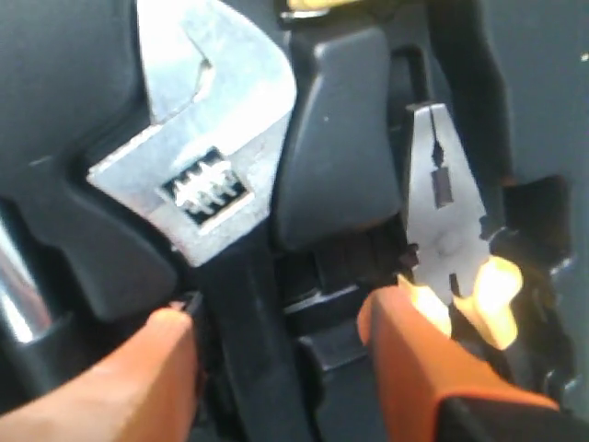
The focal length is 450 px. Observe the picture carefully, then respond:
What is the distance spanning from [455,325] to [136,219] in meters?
0.095

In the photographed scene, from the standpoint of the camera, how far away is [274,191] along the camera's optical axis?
102 millimetres

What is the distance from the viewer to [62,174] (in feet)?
0.291

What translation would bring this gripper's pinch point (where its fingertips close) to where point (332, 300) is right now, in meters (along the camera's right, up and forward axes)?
(0.011, 0.006, 0.002)

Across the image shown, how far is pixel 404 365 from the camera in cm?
9.3

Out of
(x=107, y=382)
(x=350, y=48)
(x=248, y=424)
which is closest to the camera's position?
(x=107, y=382)

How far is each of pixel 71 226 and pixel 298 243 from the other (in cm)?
4.8

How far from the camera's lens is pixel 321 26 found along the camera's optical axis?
9.6cm

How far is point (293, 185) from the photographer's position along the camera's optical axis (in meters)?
0.100

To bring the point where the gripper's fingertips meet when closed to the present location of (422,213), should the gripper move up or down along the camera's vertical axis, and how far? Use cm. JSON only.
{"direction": "up", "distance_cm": 2.9}

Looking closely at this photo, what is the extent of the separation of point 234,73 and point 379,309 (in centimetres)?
6.4

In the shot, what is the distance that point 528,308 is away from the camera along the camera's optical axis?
13.8cm

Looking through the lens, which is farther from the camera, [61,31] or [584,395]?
[584,395]

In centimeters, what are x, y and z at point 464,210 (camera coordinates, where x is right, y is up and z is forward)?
(4.6, -0.2, 12.2)

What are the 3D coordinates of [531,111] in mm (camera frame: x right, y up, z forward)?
(58, 22, 111)

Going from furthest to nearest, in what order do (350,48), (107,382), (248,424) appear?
1. (248,424)
2. (350,48)
3. (107,382)

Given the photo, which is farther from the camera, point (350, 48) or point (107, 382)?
point (350, 48)

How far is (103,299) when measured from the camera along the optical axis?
9.8 cm

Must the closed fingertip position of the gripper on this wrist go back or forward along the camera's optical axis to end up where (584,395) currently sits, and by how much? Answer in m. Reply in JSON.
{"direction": "forward", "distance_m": 0.026}

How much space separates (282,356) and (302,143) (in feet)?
0.189

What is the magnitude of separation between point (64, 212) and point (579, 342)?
0.475 feet

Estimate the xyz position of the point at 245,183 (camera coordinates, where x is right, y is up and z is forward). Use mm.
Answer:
(-11, 4, 100)

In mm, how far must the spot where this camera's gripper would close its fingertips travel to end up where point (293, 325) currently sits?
1

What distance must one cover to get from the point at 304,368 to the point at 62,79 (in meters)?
0.090

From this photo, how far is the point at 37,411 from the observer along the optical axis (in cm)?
6.5

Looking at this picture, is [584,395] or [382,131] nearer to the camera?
[382,131]

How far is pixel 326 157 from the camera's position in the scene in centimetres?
10.1
